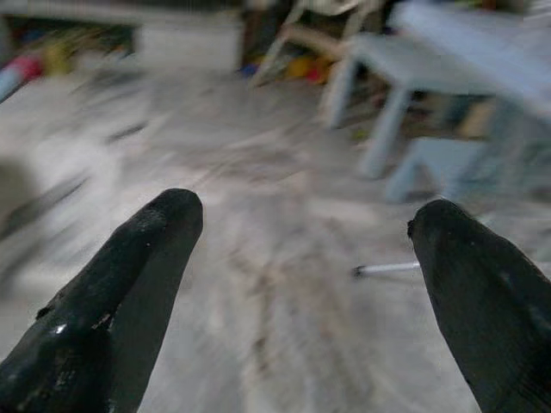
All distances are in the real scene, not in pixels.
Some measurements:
How far is it from the spot at pixel [273, 294] over to the spot at pixel [292, 336]? roughly 0.133 m
Along the viewing direction, how far away is the spot at pixel [292, 336]? roughly 0.924 m
At what distance from the camera does the spot at pixel [349, 319] appear? roughly 0.987 m
From this vantage point, how far off is the spot at pixel [51, 267]? roughly 0.960 m
How far back from the lens is the spot at pixel [293, 343]? roughly 0.912 m
Estimate the distance between the camera and the spot at pixel [374, 398]. roughly 0.849 m
